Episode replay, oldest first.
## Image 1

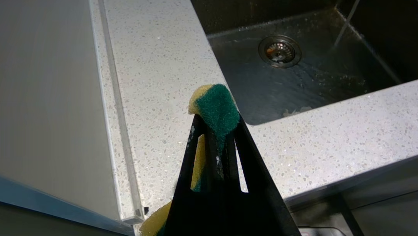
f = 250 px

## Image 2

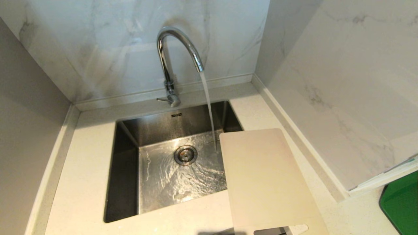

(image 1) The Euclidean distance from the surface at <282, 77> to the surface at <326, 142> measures thirty-seven centimetres.
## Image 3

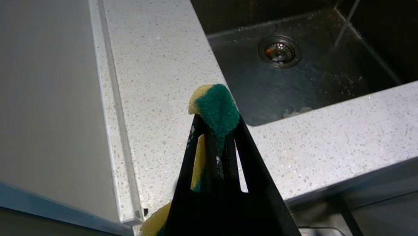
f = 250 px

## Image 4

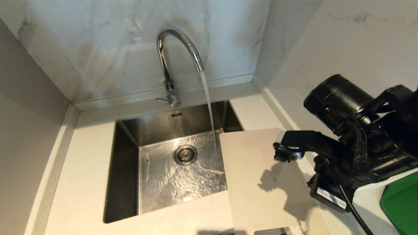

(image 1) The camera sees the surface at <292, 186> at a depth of thirty-one centimetres.
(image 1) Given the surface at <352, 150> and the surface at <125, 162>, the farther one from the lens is the surface at <352, 150>.
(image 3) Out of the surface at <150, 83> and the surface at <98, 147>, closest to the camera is the surface at <98, 147>.
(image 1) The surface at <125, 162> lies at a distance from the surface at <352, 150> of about twenty-nine centimetres.
